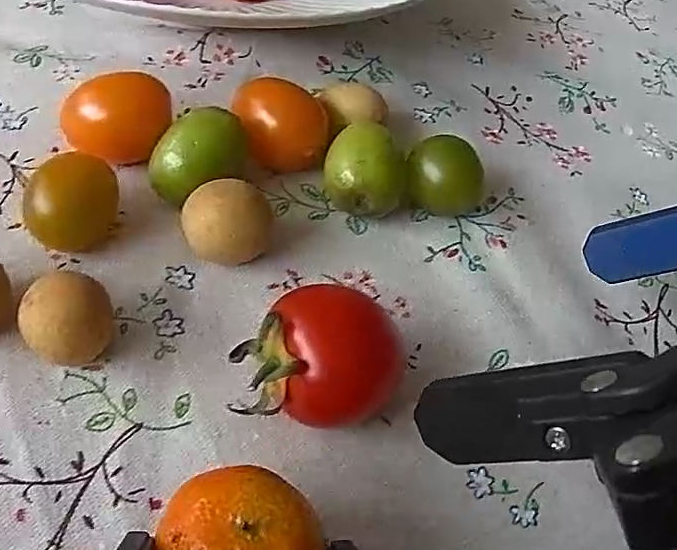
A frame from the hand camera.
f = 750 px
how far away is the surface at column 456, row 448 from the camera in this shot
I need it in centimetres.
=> Approximately 14.5 cm.
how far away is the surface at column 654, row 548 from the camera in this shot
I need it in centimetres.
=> Approximately 8.7 cm.
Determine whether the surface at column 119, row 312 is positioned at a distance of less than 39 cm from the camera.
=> Yes.
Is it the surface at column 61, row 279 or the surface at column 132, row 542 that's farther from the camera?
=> The surface at column 61, row 279.
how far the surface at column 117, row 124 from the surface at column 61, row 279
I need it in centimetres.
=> Approximately 6.7 cm.
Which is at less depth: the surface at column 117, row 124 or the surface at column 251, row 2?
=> The surface at column 117, row 124.
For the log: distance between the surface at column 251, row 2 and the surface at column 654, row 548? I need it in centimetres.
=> Approximately 28.5 cm.
